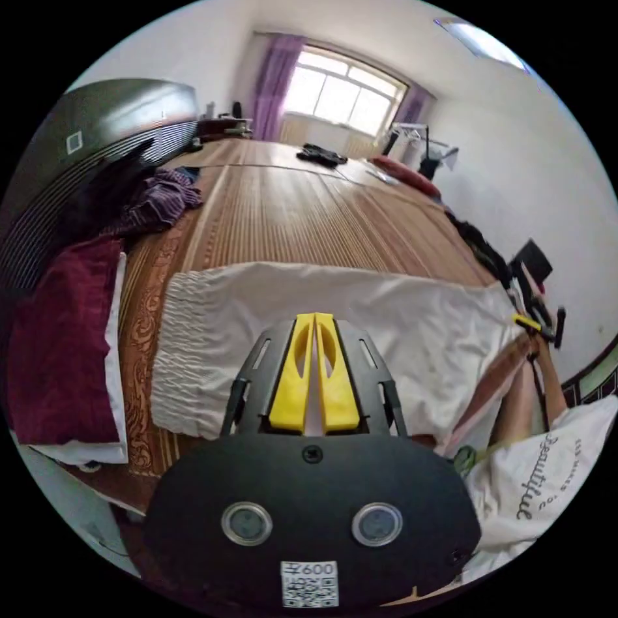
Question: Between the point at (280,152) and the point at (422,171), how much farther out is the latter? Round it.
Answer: About 1.5 meters.

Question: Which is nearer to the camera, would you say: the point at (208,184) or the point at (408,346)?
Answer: The point at (408,346).

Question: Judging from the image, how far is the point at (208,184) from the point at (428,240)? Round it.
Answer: About 1.3 meters.

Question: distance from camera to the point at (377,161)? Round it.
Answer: About 2.0 meters.

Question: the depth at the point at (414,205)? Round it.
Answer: About 1.4 meters.

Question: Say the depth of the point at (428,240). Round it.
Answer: About 1.0 meters.

